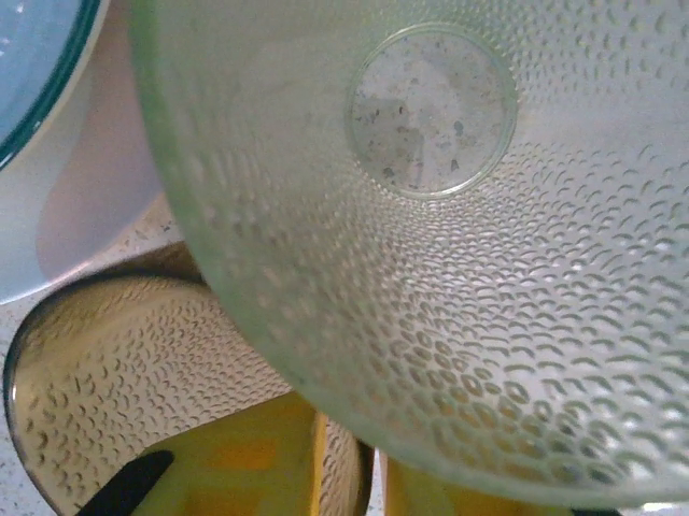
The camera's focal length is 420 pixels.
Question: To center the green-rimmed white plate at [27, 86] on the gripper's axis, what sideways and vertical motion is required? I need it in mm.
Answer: Left: 77 mm, up: 64 mm.

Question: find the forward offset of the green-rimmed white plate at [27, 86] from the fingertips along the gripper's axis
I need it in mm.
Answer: 37 mm.

